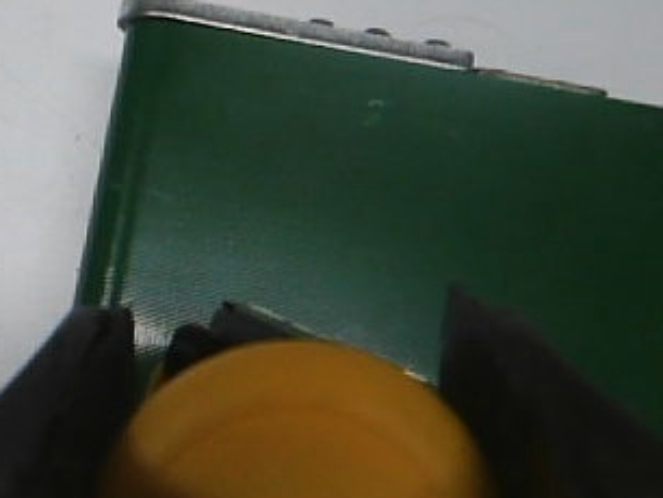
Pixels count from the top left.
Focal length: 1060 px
What is the direct line distance between the point at (588, 59) and the point at (321, 46)? I need it in millimeters. Roughly is fine. Write numbers in words.
Answer: One hundred eighteen millimetres
Camera distance of the point at (321, 46)? I need it in millimeters. Roughly is fine. Write numbers in words.
Answer: Two hundred thirty-seven millimetres
is the point at (588, 59) nearer to camera compared to the point at (204, 457)
(Y/N)
Answer: N
Could you check which is nearer to the camera, the point at (453, 22) or the point at (603, 496)?
Answer: The point at (603, 496)
what is distance of the point at (118, 429) to the camera
I need it in millimeters. Roughly is fine. Write numbers in words.
Answer: One hundred nineteen millimetres
The point at (453, 22) to the point at (603, 496), how far? I need it in millimeters. Roughly is fine. Write numbers in words.
Answer: Two hundred forty-eight millimetres
Checking: how far is the point at (100, 204) from my camera right now? I need it in millimeters. Roughly is fine. Write numbers in words.
Answer: Two hundred thirty millimetres
